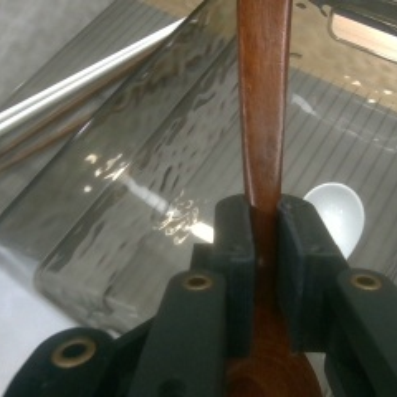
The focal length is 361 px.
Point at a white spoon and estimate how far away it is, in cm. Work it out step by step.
Location: (333, 212)
Endpoints: (322, 183), (360, 239)
Size in pixels = sqrt((360 - 322)**2 + (239 - 183)**2) = 68 px
True size ~ 4.2 cm
Depth = focal length * true size / size in pixels = 361 * 4.2 / 68 = 22.3 cm
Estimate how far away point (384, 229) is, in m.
0.243
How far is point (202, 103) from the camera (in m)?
0.231
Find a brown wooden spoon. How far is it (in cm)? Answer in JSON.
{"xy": [264, 106], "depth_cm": 8.0}
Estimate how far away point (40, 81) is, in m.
0.322
